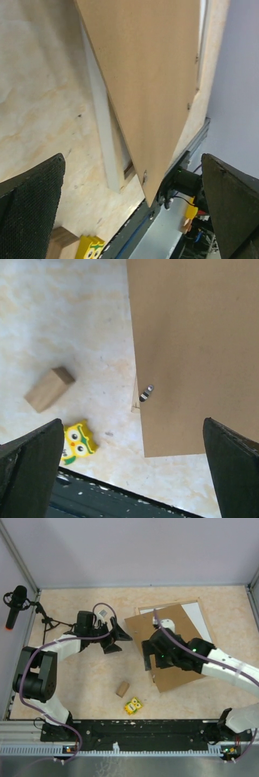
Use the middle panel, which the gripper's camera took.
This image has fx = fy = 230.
I need the distance from the fingertips to the block at pixel (49, 388). [mm] -> Around 193 millimeters.
Please find the distance between the board at pixel (245, 340) and the gripper's fingertips. [mm] -> Around 183 millimeters.
How much reach is still needed along the approach axis to get level with the owl at pixel (79, 442)? [mm] -> Around 74 millimeters.
What left-right shift would put the TCP in line with the owl at pixel (79, 442)? [mm] -> Left 80 millimeters.
